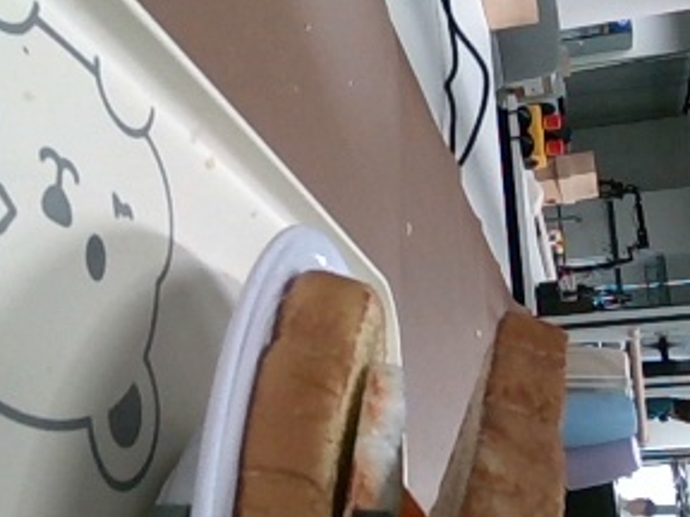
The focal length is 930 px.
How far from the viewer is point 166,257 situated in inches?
9.87

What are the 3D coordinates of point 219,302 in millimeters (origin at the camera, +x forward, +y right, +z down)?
(282, -38, 13)

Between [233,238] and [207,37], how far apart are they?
0.067 m

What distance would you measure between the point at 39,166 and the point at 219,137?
0.095 m

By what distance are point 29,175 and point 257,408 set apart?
0.067 metres

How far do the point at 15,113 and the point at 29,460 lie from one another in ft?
0.228

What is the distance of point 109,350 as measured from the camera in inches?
8.46

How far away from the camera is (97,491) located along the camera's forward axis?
0.203m

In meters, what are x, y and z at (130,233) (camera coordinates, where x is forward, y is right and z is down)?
(0.232, -0.054, -0.006)

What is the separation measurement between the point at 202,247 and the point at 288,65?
0.460 ft

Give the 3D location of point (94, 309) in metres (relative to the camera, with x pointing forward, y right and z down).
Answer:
(0.211, -0.057, 0.012)

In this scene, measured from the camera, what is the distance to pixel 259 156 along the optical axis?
0.304 m

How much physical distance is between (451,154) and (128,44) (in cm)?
68.9

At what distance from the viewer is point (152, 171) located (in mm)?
246

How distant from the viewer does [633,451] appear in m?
1.287

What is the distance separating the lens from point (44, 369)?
0.188 m

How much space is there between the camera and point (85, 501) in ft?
0.649

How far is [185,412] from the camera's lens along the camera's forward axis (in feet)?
0.824
